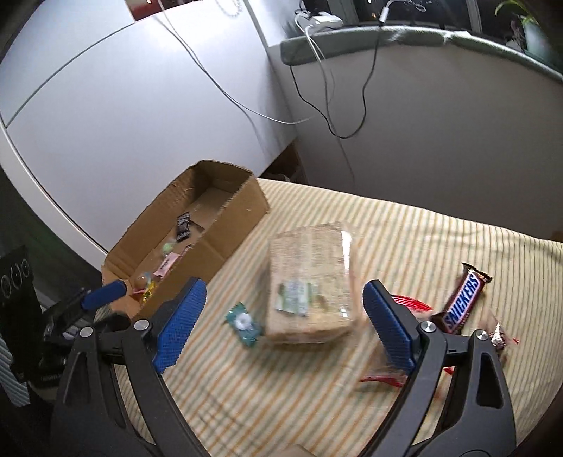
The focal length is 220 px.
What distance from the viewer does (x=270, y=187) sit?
1.113ft

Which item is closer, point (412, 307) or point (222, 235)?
point (412, 307)

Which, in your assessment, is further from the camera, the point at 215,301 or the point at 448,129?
the point at 448,129

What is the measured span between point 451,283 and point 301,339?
0.15 meters

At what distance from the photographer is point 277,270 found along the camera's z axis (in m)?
0.20

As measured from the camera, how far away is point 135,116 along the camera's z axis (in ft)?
0.99

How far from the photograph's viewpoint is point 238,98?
18.54 inches

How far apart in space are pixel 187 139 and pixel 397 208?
1.358ft

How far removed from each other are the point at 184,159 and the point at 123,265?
25.2 cm

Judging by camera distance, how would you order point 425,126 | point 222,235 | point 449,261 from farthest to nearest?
point 425,126 → point 222,235 → point 449,261

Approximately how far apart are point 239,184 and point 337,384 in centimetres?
29.1

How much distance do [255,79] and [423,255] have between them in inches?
21.95

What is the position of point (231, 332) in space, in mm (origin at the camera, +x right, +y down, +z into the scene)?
(-55, 117, 206)

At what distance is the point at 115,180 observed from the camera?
0.31 m

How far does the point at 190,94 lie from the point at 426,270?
0.51 m

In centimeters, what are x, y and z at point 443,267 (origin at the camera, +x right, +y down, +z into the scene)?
(16.1, 4.6, 17.1)

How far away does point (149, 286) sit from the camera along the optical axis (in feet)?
0.89

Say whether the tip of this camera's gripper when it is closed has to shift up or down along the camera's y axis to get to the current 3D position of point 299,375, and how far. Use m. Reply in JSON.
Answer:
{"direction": "down", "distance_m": 0.101}

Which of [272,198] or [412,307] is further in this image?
[272,198]

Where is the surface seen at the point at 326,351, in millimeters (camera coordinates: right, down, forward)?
(39, 116, 166)

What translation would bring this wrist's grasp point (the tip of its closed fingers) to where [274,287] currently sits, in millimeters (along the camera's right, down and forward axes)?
(-9, 23, 63)

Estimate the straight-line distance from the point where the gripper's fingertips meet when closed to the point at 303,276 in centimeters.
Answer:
5.8

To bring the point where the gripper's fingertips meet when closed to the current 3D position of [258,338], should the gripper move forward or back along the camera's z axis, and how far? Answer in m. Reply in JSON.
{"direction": "forward", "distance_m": 0.064}

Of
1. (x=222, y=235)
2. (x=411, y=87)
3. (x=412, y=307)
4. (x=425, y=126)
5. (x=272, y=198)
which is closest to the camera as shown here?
(x=412, y=307)

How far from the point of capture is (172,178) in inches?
16.04

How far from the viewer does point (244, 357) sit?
0.18 m

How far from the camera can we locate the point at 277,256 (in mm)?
211
